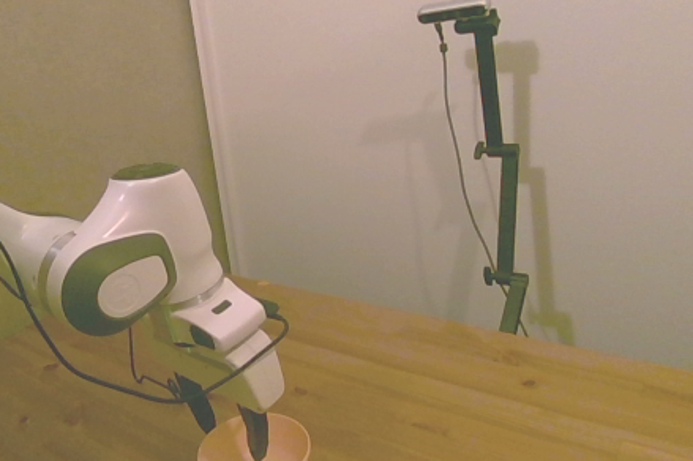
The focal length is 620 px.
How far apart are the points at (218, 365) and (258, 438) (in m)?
0.104
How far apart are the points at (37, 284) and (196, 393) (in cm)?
25.7
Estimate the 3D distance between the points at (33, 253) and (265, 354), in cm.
24.2
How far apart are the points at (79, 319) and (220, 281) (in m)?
0.152
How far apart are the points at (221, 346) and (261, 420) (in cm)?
13.5
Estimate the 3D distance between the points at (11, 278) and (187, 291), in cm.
17.1
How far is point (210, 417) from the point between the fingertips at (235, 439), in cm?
4.3
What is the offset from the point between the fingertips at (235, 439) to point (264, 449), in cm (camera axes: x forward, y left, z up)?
-3.6, -3.3, 0.4
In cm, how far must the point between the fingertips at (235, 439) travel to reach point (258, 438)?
6.1
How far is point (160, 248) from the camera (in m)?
0.559
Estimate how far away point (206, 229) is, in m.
0.611
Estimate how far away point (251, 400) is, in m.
0.613
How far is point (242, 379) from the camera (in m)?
0.610
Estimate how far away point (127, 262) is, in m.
0.536
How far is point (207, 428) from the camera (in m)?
0.741
